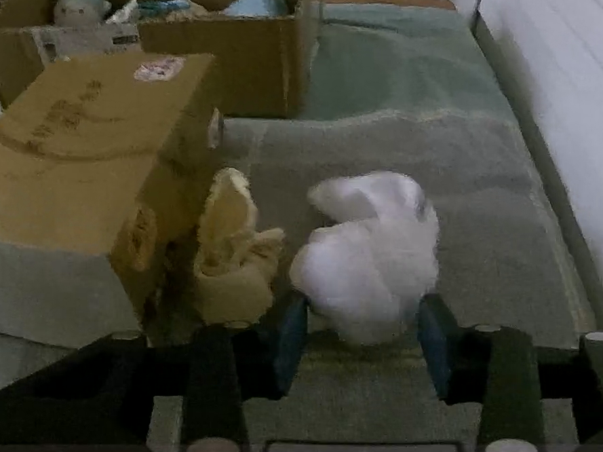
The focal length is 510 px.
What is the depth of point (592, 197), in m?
0.231
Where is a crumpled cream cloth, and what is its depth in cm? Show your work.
Pixel: (236, 246)
Opposite edges: (197, 243), (282, 255)
Apparent size = sqrt((282 - 197)^2 + (255 - 243)^2) = 86 px
Physical size ≈ 3.0 cm
Depth = focal length * physical size / apparent size = 510 * 3.0 / 86 = 17.8 cm
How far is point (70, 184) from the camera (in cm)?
14.7
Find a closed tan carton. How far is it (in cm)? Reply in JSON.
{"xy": [70, 184], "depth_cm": 14.7}
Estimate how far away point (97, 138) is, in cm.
16.7
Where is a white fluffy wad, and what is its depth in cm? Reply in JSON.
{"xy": [372, 256], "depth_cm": 14.1}
